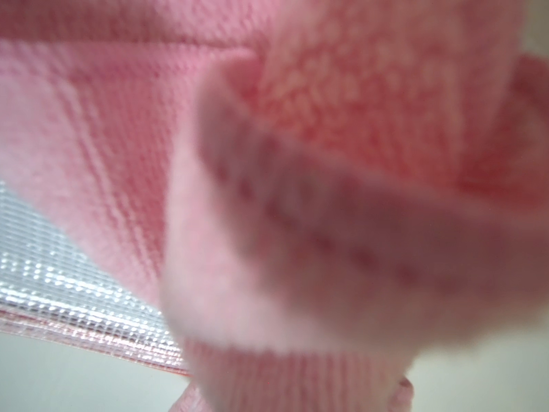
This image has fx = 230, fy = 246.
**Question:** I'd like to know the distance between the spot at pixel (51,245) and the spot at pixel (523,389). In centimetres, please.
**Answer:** approx. 29.0 centimeters

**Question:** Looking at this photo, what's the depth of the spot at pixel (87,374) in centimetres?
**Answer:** approx. 13.1 centimeters

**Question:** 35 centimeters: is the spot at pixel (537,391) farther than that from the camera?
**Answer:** no

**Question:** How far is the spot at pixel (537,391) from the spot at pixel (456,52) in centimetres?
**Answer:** approx. 24.1 centimeters

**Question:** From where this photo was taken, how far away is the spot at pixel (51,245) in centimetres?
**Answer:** approx. 8.2 centimeters

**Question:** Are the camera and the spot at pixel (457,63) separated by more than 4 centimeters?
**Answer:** yes

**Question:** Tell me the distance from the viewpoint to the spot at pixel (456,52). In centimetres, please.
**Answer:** approx. 6.3 centimeters

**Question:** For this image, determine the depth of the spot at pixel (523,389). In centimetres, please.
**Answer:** approx. 16.1 centimeters

